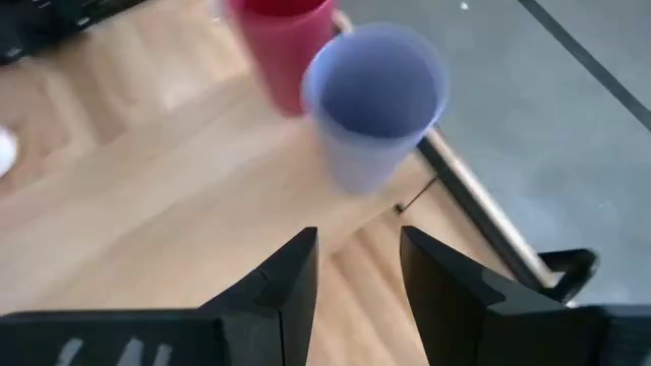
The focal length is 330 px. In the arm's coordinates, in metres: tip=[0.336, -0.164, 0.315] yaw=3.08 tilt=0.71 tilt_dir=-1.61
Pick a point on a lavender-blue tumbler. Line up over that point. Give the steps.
Lavender-blue tumbler: pixel (374, 102)
Where the gripper would land: (345, 287)
Error right in the image ≈ 0.017 m
Error up in the image ≈ 0.112 m
Image right, in the arm's axes = (cos(yaw), sin(yaw)) = (cos(3.08), sin(3.08)) = (-0.998, 0.062)
Image up, in the arm's axes = (-sin(yaw), cos(yaw)) = (-0.062, -0.998)
Move = error right × image right + error up × image up = 0.017 × (-0.998, 0.062) + 0.112 × (-0.062, -0.998) = (-0.024, -0.111) m
Goal = tip + move = (0.336, -0.164) + (-0.024, -0.111) = (0.312, -0.275) m
Length of the move = √((-0.024)² + (-0.111)²) = 0.114 m
Lined up before moving (within 0.02 m)? 0.114 ≥ 0.02, so no
